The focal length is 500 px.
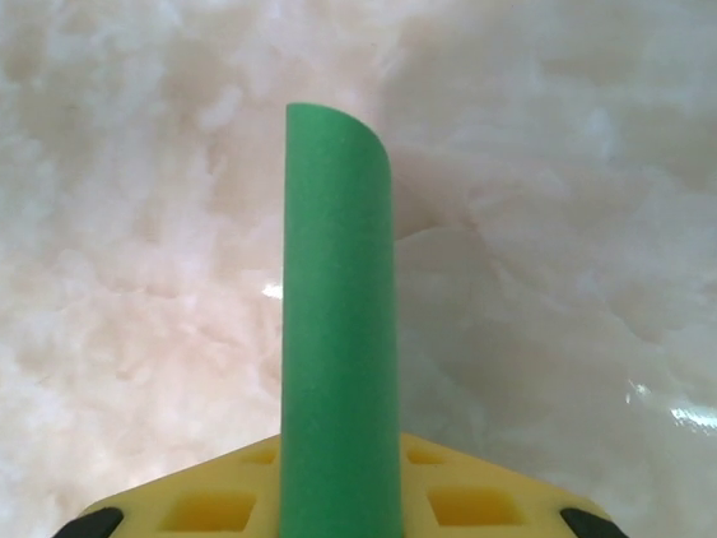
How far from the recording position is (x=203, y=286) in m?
0.224

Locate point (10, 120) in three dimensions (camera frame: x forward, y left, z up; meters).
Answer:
(0.282, 0.203, 0.087)

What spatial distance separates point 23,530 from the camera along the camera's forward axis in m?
0.255

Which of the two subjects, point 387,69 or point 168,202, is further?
point 168,202

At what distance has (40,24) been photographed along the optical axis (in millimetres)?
279

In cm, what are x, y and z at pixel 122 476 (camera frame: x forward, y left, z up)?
(23.4, 11.3, -9.9)

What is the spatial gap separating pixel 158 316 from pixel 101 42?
152 mm

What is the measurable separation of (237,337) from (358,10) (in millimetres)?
147

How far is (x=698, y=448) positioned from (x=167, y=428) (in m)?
0.206

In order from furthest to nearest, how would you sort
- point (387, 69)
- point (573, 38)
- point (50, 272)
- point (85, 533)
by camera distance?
1. point (50, 272)
2. point (387, 69)
3. point (573, 38)
4. point (85, 533)

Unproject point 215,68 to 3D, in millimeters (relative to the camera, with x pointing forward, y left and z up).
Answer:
(232, 67, 94)

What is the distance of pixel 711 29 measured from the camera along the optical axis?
163mm

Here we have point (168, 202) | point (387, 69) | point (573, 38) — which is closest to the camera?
point (573, 38)

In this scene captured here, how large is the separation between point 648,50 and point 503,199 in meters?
0.067

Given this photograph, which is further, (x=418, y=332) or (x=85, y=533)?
(x=418, y=332)

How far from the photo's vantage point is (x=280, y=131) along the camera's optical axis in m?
0.216

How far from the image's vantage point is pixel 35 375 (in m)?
0.260

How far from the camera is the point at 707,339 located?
0.157 metres

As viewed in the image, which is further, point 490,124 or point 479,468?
point 490,124

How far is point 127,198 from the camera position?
244 millimetres

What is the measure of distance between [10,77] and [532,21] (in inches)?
11.36

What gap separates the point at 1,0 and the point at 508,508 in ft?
1.252

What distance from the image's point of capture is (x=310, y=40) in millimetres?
214
